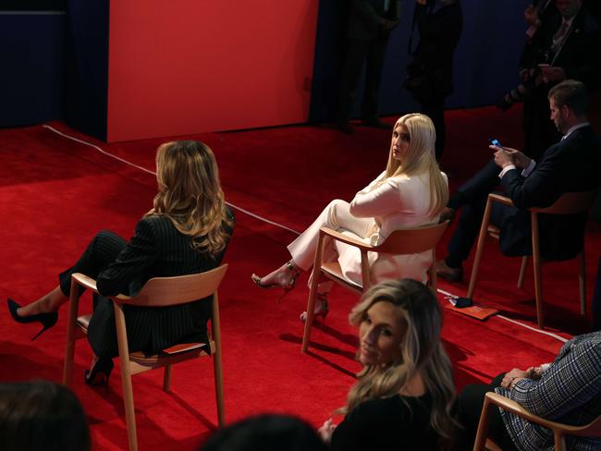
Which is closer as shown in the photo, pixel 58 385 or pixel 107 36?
pixel 58 385

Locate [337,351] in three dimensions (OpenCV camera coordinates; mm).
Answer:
(194, 653, 9367)

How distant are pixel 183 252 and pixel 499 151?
3.84 m

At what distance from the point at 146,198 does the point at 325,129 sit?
561 cm

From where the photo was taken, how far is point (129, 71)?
15.9m

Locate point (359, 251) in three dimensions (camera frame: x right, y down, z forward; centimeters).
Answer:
(29, 13, 908)

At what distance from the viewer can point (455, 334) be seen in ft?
32.7

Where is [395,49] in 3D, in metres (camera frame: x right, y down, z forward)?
(1.06, -1.96, 20.17)

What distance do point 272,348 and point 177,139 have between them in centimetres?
771

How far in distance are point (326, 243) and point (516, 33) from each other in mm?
13980

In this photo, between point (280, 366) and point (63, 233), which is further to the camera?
point (63, 233)

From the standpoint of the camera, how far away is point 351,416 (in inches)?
197

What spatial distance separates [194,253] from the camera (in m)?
7.09

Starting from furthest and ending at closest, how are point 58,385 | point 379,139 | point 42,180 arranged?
point 379,139, point 42,180, point 58,385

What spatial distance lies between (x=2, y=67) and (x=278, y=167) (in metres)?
2.55

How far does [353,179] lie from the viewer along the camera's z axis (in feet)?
51.4

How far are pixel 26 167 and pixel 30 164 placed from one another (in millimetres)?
174

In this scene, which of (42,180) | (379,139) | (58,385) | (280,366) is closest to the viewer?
(58,385)

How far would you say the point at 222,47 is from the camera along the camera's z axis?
1703 cm

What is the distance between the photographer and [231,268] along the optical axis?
11219 millimetres

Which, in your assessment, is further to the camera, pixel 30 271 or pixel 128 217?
pixel 128 217

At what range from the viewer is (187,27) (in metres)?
16.3

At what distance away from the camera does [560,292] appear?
37.9 ft
